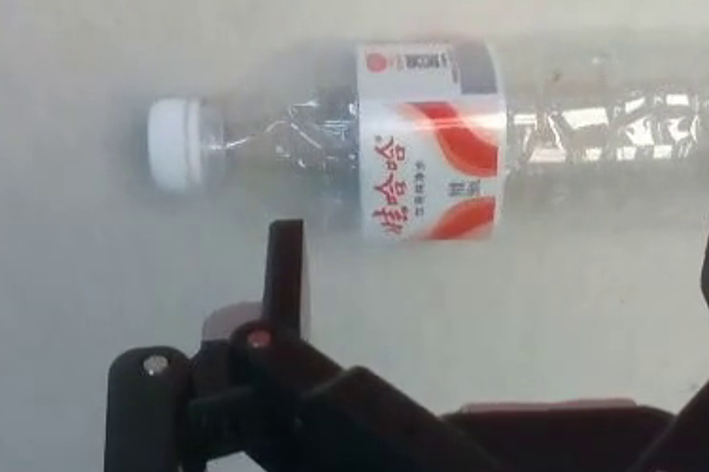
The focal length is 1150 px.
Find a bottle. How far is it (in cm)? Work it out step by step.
Location: (445, 138)
Edge pixels: (477, 41), (485, 234)
Size in the image = √((485 - 477)² + (234 - 41)²) = 193 px
Real size ≈ 6.6 cm
Depth = focal length · real size / size in the image = 1150 · 6.6 / 193 = 39.3 cm
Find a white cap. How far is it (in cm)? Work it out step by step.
Location: (174, 119)
Edge pixels: (175, 99), (175, 191)
Size in the image = 191 - 99 = 92 px
Real size ≈ 3.1 cm
Depth = focal length · real size / size in the image = 1150 · 3.1 / 92 = 38.8 cm
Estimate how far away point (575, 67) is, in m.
0.426
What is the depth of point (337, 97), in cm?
37.8
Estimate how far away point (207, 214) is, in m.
0.459
